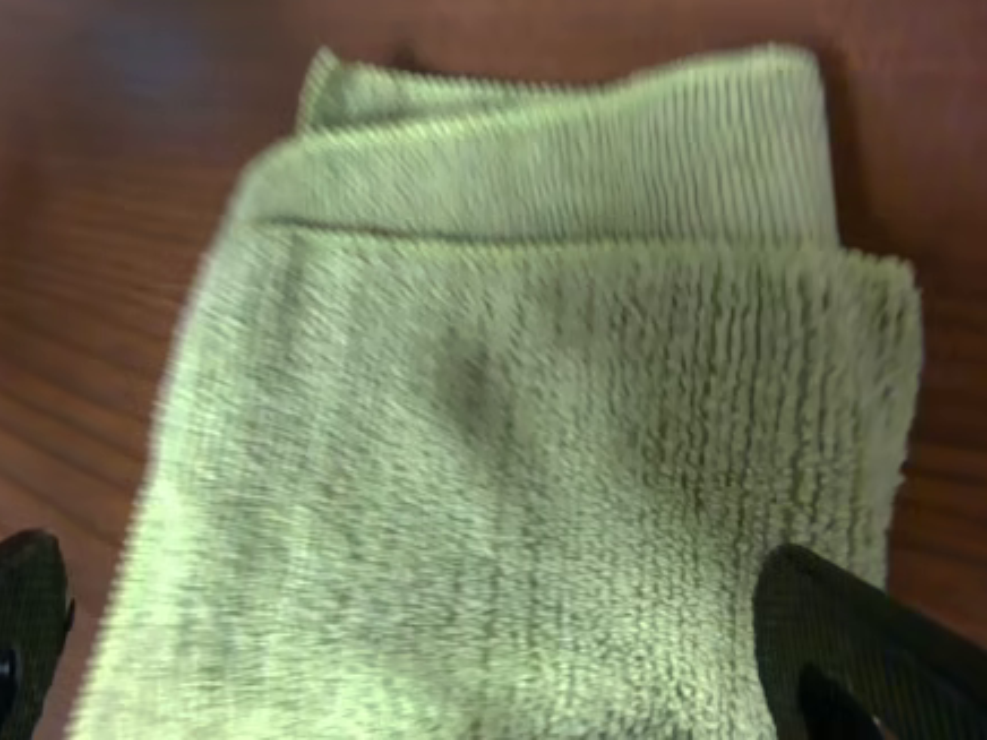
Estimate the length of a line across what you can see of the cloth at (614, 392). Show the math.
Actual size ≈ 16.3 cm
Edges: (165, 394), (914, 392)
Size in pixels = √((914 − 165)² + (394 − 392)²) = 749 px
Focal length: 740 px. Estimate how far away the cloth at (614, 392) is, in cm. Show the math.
Depth = focal length × actual size ÷ size in pixels = 740 × 16.3 ÷ 749 = 16.1 cm
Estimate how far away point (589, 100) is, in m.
0.165
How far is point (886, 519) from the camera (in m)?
0.128
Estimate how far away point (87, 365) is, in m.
0.219
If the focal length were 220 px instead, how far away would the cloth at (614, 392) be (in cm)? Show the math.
Depth = focal length × actual size ÷ size in pixels = 220 × 16.3 ÷ 749 = 4.8 cm
